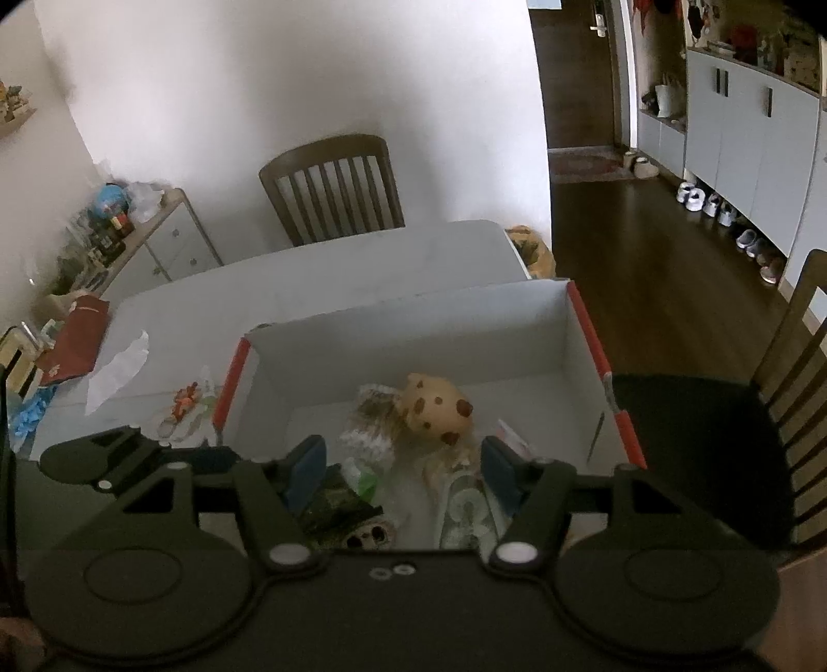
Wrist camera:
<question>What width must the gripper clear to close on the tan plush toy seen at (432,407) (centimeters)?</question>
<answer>4.1 centimeters</answer>
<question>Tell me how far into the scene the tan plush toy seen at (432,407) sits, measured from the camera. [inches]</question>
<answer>9.9 inches</answer>
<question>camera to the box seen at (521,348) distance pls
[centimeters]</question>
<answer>31.9 centimeters</answer>
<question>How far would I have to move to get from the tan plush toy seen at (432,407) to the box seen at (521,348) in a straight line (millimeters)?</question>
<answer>112 millimeters</answer>
